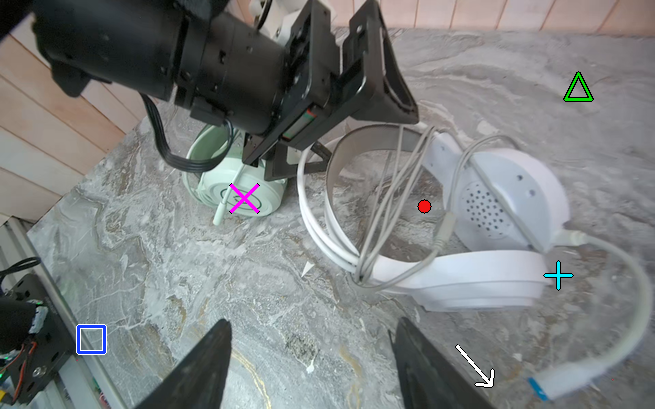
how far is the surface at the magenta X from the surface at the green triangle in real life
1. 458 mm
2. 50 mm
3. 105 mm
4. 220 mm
1
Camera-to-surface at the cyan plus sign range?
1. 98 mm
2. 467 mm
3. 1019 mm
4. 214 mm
4
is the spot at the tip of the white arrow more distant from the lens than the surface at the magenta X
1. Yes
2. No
2
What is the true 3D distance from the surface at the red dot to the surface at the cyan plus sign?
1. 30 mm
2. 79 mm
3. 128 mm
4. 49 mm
3
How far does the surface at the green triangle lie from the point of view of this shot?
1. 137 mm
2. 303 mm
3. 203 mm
2
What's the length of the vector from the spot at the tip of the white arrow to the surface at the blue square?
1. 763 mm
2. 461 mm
2
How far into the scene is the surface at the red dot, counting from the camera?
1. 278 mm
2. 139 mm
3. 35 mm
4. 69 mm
1
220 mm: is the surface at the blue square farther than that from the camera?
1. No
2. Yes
2
